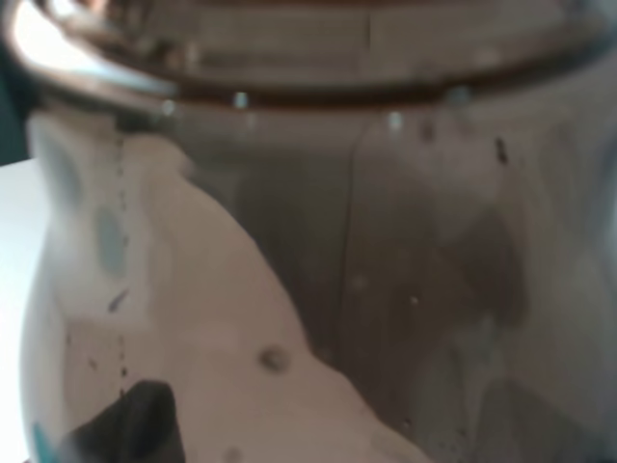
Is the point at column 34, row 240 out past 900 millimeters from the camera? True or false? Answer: False.
